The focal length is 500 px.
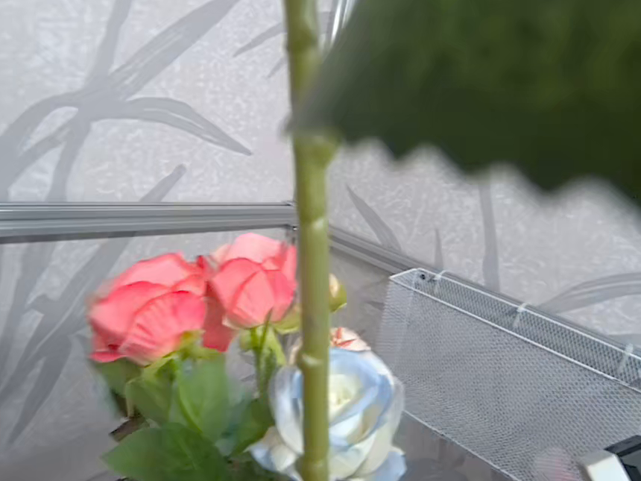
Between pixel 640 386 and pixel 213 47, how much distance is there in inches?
27.41

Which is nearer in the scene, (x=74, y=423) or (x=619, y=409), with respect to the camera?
(x=619, y=409)

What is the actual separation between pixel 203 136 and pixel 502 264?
0.487 meters

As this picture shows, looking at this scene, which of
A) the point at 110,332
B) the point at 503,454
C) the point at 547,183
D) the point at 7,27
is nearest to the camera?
the point at 547,183

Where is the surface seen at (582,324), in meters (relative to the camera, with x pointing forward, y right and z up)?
(0.700, 0.364, -0.109)

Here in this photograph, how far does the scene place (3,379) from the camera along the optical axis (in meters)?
0.632

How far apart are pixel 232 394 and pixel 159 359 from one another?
0.049 m

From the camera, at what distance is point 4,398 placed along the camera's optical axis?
639 millimetres

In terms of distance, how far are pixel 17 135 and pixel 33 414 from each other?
0.350 meters

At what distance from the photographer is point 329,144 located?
7.4cm

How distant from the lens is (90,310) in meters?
0.268

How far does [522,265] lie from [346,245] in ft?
0.987

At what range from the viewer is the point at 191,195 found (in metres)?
0.771

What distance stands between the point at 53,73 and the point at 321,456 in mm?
606

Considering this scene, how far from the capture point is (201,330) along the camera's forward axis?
295 millimetres

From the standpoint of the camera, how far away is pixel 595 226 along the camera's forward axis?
2.240 ft

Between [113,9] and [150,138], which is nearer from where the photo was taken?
[113,9]

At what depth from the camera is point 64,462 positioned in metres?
0.731

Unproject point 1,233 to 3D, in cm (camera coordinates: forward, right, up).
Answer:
(54.1, -34.5, 0.7)

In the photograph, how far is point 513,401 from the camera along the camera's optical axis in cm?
73.0

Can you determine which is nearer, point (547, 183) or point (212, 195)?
point (547, 183)

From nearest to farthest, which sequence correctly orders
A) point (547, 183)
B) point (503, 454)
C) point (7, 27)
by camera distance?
point (547, 183) < point (7, 27) < point (503, 454)

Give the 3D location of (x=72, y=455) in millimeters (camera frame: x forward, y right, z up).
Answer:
(739, -361, -291)
